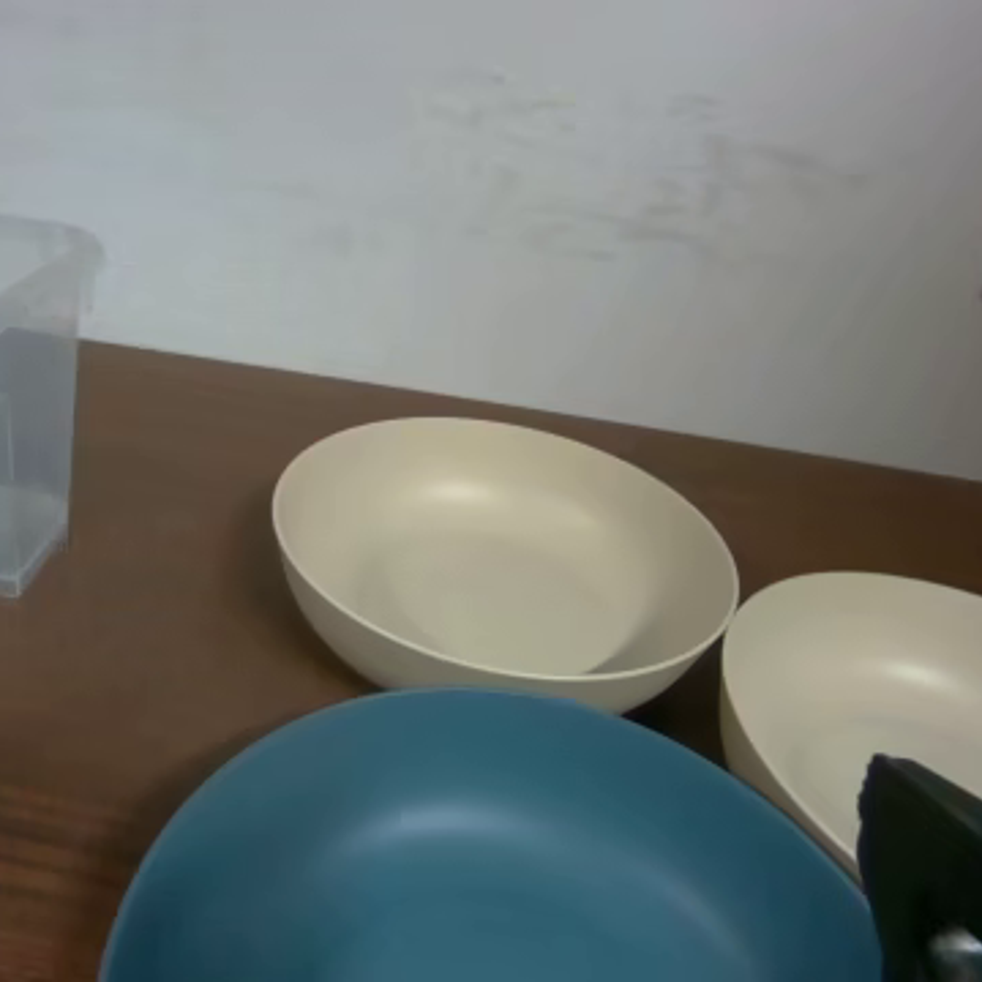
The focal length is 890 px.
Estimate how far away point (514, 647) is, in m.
0.387
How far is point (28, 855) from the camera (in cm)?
27.3
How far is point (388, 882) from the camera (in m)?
0.275
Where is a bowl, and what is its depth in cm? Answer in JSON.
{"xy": [506, 568], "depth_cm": 43.7}
